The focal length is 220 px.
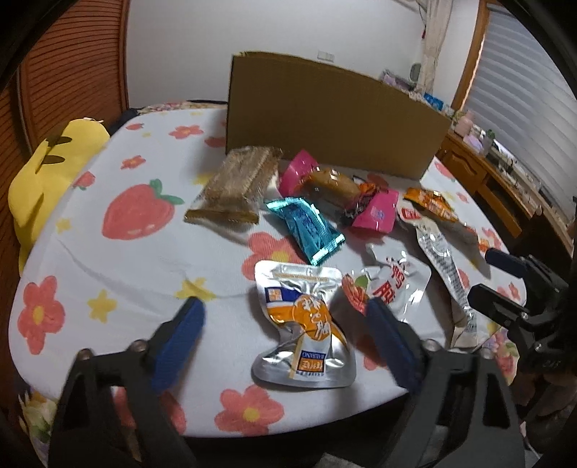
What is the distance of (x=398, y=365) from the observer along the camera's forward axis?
6.9cm

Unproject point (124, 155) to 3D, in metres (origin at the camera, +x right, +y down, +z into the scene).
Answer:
(-0.217, -0.112, 0.222)

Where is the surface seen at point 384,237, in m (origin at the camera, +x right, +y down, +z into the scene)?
(0.096, -0.002, 0.202)

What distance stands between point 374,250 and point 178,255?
151 millimetres

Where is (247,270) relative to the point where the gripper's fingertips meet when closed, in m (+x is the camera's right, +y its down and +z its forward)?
(-0.027, -0.013, 0.021)

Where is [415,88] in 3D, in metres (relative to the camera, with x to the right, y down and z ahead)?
(1.235, -1.431, 1.472)

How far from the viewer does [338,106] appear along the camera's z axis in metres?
0.207

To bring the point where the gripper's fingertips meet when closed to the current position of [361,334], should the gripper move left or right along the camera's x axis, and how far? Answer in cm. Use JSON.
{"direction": "right", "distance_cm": 5.1}

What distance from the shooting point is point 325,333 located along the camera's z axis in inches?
4.70

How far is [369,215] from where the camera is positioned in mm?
178

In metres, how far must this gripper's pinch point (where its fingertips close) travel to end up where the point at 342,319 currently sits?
0.043

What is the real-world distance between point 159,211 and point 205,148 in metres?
0.123

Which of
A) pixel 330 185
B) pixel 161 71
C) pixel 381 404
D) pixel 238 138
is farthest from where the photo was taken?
pixel 161 71

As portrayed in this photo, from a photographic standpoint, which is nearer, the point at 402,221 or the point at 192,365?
the point at 192,365

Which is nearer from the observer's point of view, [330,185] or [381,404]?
[381,404]

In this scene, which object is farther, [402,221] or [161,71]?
[161,71]

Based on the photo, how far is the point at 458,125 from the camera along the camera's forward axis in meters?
1.151

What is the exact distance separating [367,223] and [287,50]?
211.5 centimetres

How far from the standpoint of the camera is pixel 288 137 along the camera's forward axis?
0.236 meters

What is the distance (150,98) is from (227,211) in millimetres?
2238

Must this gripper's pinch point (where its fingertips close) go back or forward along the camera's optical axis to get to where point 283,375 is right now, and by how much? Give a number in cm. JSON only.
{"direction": "back", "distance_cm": 2.9}

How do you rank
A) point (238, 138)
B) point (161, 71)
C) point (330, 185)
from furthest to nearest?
point (161, 71) → point (238, 138) → point (330, 185)

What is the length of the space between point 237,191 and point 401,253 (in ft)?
0.516

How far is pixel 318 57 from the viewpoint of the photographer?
5.044ft

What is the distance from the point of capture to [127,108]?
32.09 inches

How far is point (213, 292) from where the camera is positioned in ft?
0.444

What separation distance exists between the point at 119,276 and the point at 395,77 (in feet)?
7.921
